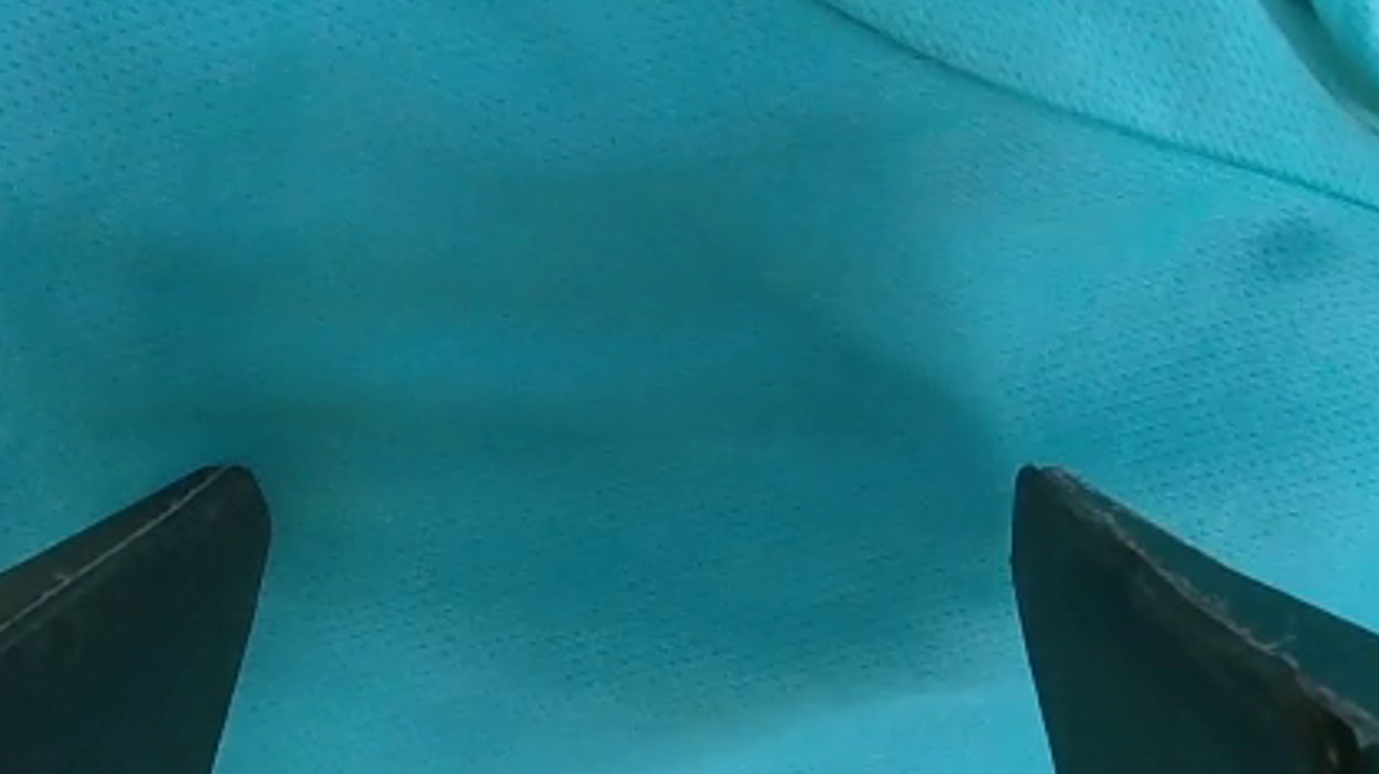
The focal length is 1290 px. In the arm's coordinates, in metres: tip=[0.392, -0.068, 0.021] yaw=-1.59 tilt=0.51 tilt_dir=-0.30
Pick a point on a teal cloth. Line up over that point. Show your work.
Teal cloth: at (765, 14)
Going straight down, the gripper lands at: (628, 483)
Error right in the image ≈ 0.015 m
Error up in the image ≈ 0.054 m
Image right, in the arm's axes = (cos(yaw), sin(yaw)) = (cos(-1.59), sin(-1.59)) = (-0.019, -1.000)
Image up, in the arm's axes = (-sin(yaw), cos(yaw)) = (1.000, -0.019)
Move = error right * image right + error up * image up = 0.015 * (-0.019, -1.000) + 0.054 * (1.000, -0.019) = (0.054, -0.016) m
New position = tip + move = (0.392, -0.068) + (0.054, -0.016) = (0.446, -0.084) m
Length of the move = sqrt(0.054^2 + (-0.016)^2) = 0.056 m
Already lined up (within 0.02 m)? 0.056 >= 0.02, so no
